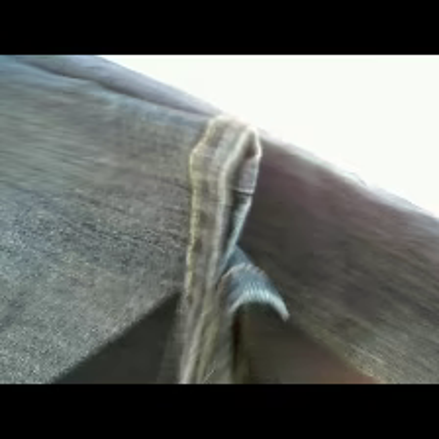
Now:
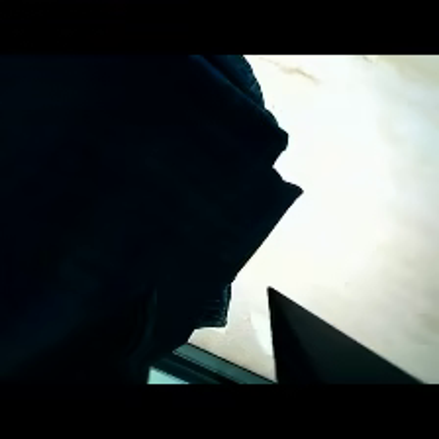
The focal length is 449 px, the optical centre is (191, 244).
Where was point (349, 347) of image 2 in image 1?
on the gripper
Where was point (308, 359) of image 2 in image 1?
on the gripper
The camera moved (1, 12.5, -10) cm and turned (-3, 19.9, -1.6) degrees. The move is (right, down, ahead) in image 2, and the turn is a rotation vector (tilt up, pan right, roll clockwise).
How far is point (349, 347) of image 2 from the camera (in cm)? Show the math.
Same point in image 1: it moves with the camera, so can't triangulate
Depth by eye ≈ 11.9 cm
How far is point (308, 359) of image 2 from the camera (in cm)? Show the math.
Same point in image 1: it moves with the camera, so can't triangulate
Depth by eye ≈ 11.9 cm
